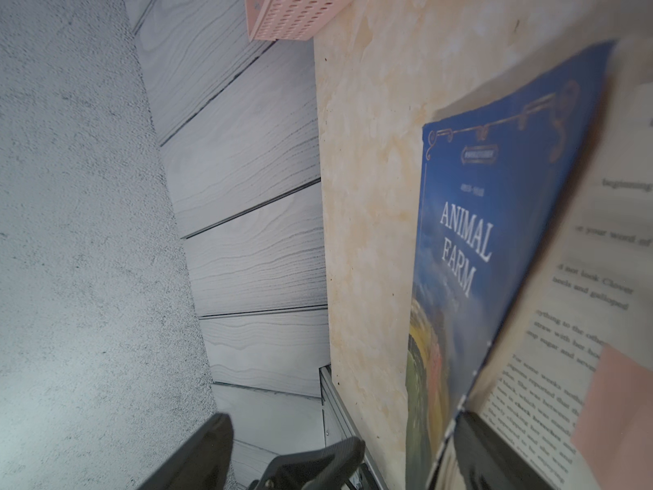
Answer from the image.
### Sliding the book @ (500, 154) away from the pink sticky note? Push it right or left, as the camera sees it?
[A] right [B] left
[B]

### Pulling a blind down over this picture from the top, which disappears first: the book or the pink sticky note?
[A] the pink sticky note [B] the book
[B]

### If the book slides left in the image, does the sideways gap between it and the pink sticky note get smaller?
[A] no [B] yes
[A]

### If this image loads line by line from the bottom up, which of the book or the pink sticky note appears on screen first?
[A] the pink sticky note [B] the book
[A]

